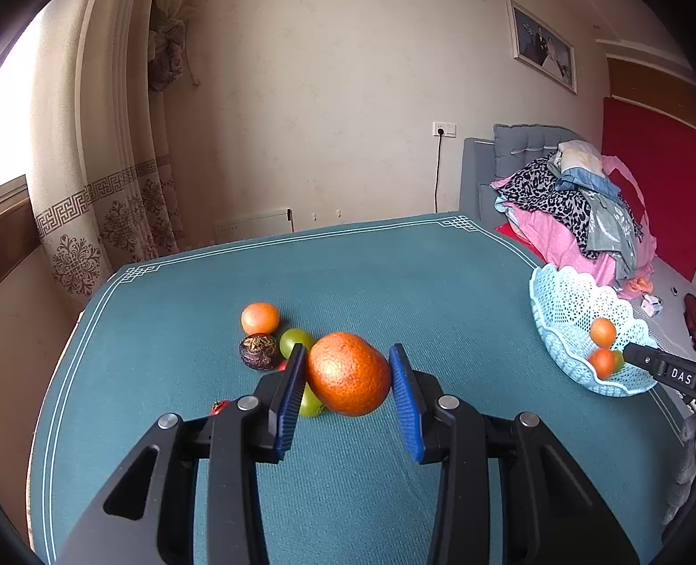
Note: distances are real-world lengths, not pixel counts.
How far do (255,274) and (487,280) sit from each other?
1.118ft

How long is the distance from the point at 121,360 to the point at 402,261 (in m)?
0.41

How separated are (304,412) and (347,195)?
4.555 feet

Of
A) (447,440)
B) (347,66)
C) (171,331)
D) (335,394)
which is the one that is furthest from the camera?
(347,66)

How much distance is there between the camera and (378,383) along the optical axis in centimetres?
9.7

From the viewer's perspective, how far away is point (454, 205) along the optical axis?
1.72 m

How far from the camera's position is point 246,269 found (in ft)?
1.30

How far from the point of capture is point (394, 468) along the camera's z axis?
169mm

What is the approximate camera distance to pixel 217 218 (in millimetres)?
1294

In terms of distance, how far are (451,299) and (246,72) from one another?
1.35 m

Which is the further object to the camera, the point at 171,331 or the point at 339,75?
the point at 339,75

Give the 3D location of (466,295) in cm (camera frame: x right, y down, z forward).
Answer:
(15.8, 1.8, 34.1)

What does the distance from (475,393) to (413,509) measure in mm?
122

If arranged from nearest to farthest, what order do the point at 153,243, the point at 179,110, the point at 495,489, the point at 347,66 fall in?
1. the point at 495,489
2. the point at 153,243
3. the point at 179,110
4. the point at 347,66

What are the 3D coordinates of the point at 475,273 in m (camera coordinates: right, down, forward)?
(0.193, -0.014, 0.384)

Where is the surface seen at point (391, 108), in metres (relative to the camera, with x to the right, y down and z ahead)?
(0.236, -0.949, 1.263)

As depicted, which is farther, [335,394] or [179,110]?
[179,110]

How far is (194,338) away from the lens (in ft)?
0.89

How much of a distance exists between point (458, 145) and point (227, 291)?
66.56 inches

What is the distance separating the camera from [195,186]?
3.820ft

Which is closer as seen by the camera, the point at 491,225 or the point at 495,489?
the point at 495,489

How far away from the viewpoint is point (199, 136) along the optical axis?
104.2cm

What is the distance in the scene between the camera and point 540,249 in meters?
1.18
